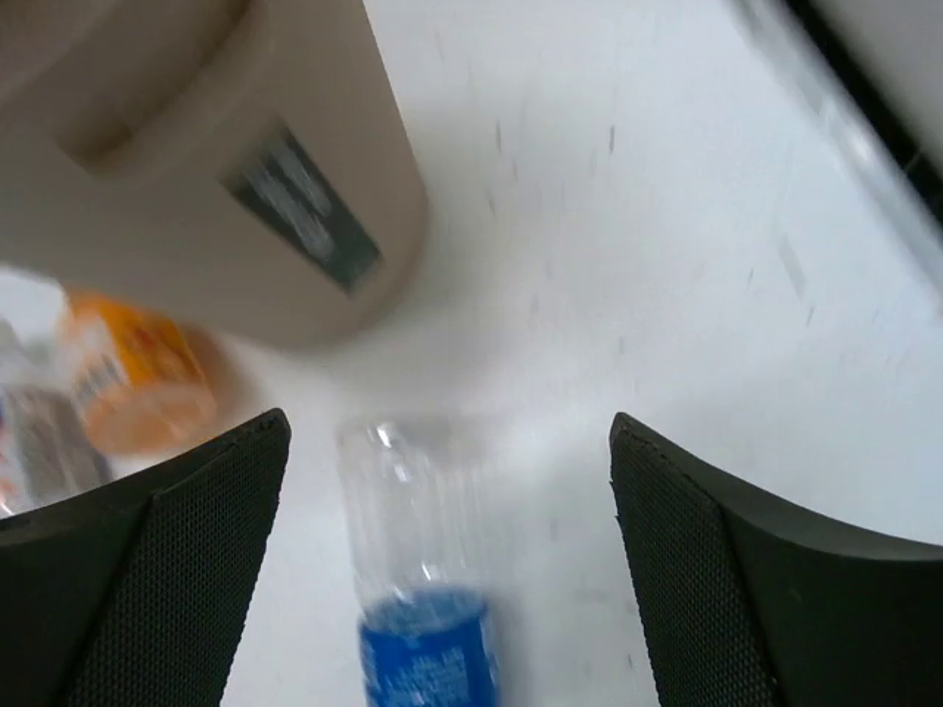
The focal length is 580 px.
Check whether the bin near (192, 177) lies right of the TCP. No
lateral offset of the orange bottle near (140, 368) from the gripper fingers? 16.0 cm left
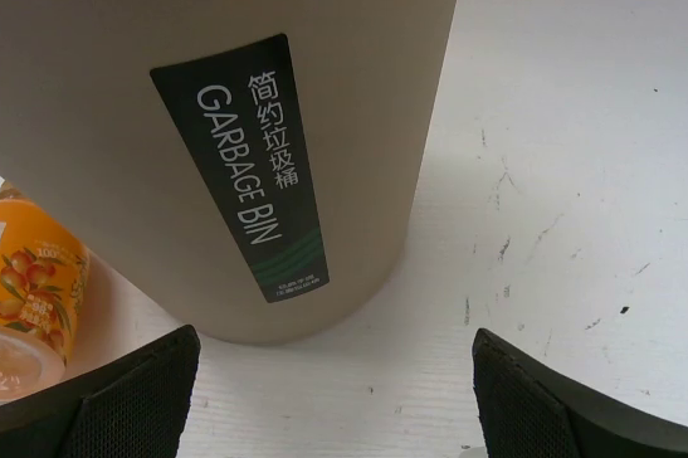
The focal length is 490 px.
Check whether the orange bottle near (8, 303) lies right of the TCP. No
